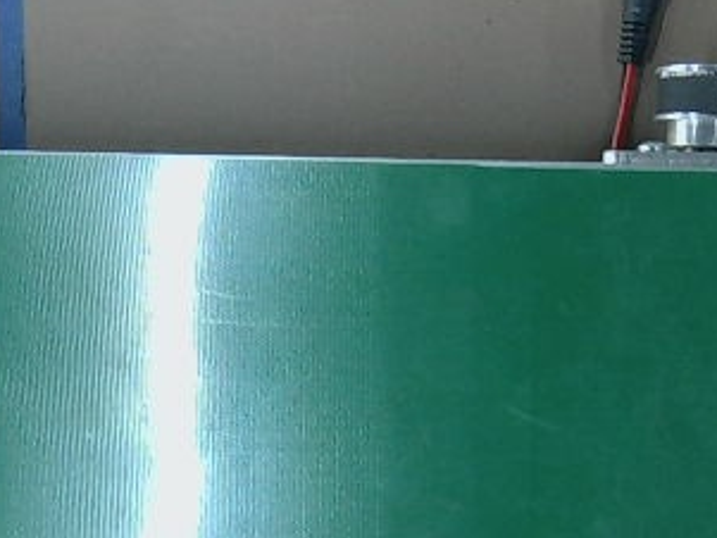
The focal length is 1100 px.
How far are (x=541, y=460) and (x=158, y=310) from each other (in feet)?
0.37

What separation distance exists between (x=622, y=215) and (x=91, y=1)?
19.8cm

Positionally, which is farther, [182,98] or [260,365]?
[182,98]

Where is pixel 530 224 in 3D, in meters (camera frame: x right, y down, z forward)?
(0.044, -0.012, 0.283)

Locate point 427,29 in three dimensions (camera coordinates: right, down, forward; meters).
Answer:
(0.022, -0.074, 0.353)

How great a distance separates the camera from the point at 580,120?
1.119ft

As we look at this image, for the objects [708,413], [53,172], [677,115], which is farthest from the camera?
[53,172]

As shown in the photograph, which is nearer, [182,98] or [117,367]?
[117,367]

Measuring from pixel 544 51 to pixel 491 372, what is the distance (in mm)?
112

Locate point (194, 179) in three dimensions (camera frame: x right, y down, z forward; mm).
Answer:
(-43, -23, 307)

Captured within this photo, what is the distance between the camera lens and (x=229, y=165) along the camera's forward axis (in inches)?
11.97

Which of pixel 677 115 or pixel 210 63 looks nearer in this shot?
pixel 677 115

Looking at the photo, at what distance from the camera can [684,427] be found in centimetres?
27.4

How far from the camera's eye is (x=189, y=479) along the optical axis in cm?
31.1

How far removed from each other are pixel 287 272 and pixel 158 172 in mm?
44

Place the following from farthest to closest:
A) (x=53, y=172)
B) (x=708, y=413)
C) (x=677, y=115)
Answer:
(x=53, y=172)
(x=677, y=115)
(x=708, y=413)

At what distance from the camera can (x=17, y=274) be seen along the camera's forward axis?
32.1 cm

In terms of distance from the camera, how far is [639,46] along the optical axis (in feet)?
1.08

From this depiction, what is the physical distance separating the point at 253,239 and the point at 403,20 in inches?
3.80

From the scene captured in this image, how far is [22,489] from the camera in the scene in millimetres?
324

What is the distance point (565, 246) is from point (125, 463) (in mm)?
137

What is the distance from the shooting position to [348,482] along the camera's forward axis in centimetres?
29.9

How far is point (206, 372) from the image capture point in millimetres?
309
